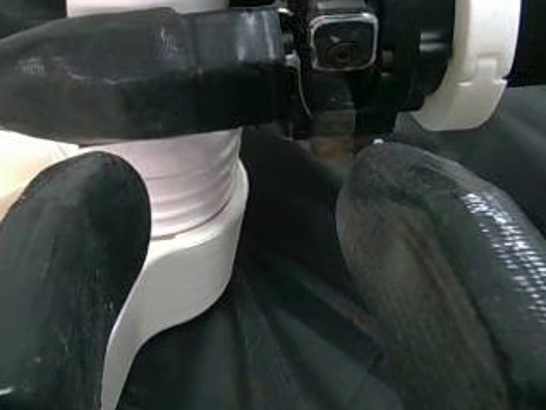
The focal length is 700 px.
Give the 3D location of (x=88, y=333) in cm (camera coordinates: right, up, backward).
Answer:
(-1.8, -1.3, -6.9)

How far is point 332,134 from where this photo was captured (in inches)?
5.69

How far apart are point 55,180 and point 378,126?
8.5 cm

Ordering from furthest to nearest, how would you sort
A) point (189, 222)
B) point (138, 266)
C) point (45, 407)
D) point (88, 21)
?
point (189, 222), point (88, 21), point (138, 266), point (45, 407)

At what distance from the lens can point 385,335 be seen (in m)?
0.087

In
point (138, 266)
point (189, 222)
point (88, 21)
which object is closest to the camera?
point (138, 266)

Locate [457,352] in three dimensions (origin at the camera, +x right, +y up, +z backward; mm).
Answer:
(17, -13, -69)

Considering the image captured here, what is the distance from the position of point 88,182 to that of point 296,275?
0.145 m

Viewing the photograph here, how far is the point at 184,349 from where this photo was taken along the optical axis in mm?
205

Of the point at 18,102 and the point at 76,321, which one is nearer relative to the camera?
the point at 76,321

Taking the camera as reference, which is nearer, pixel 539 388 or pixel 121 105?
pixel 539 388

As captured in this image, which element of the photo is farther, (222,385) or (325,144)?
(222,385)

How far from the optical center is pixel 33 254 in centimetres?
6.8

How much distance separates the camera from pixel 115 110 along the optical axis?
0.434 ft

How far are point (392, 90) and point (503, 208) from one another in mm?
73

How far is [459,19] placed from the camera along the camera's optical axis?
139 mm

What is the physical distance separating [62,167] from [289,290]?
0.138 meters

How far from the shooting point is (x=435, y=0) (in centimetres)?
13.9

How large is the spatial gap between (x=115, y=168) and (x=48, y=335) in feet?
0.120

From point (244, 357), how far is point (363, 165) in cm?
12.4

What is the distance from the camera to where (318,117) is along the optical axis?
140mm

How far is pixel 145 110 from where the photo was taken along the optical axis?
132 millimetres

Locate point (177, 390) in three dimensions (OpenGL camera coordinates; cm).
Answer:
(-2.6, -5.0, -19.3)
